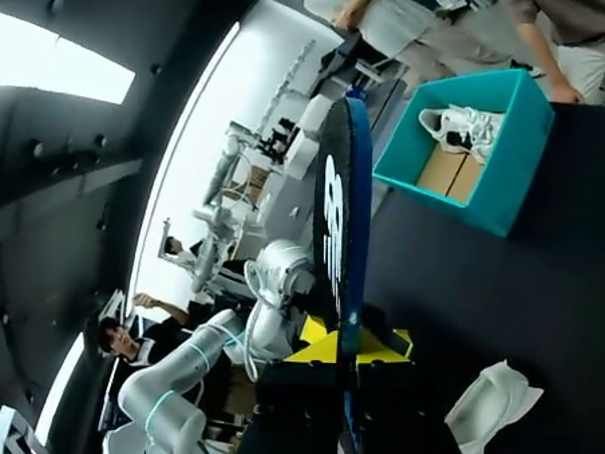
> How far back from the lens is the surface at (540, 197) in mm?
366 millimetres.
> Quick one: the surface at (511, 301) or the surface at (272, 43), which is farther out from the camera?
The surface at (272, 43).
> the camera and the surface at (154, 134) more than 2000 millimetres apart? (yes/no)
Yes.
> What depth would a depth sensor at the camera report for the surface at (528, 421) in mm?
235 millimetres.
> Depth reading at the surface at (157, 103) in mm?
3999 millimetres.
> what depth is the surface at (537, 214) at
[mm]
363 millimetres.
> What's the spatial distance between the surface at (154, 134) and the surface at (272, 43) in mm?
2524 millimetres.
